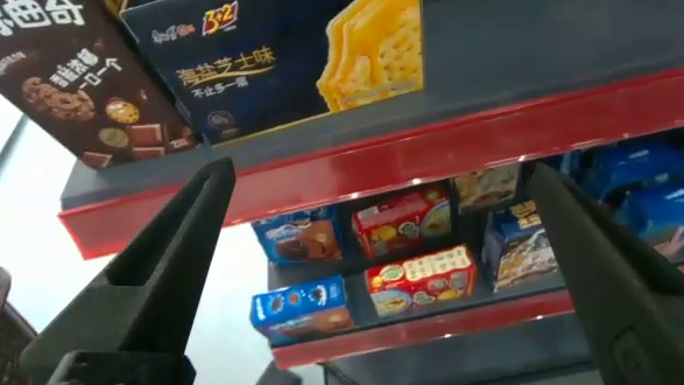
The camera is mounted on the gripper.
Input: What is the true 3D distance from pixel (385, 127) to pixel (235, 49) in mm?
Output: 102 mm
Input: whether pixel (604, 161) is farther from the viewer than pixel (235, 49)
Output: Yes
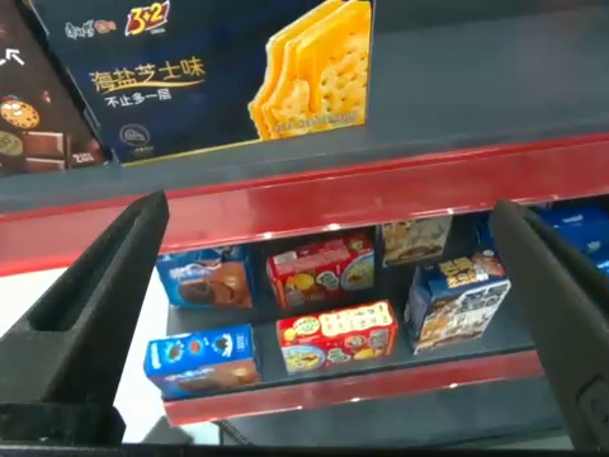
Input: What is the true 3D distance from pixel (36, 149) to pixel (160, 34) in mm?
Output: 109 mm
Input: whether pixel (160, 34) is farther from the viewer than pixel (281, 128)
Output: No
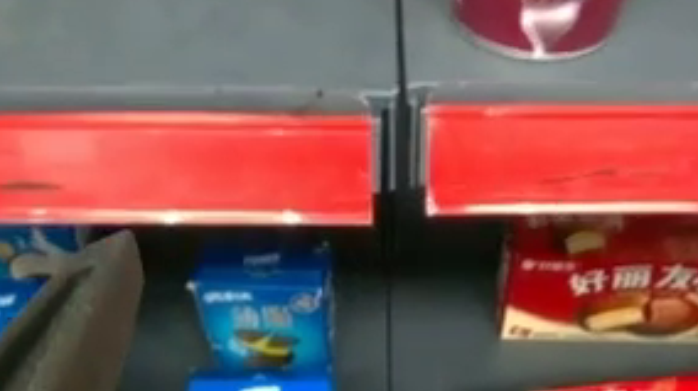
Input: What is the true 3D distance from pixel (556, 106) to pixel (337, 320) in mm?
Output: 439 mm
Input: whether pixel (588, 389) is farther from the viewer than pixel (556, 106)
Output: Yes
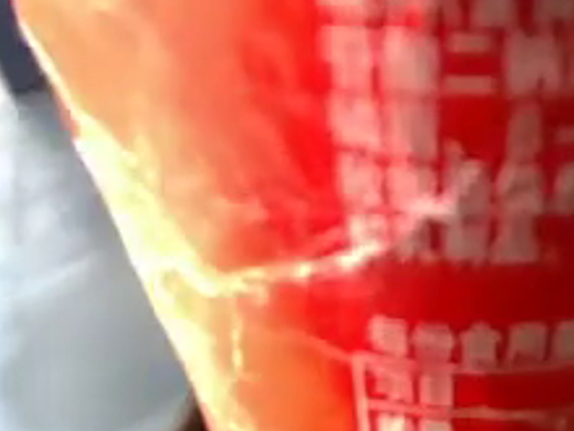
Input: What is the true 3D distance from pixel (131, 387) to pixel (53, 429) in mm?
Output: 26 mm
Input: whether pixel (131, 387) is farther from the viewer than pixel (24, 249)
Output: No
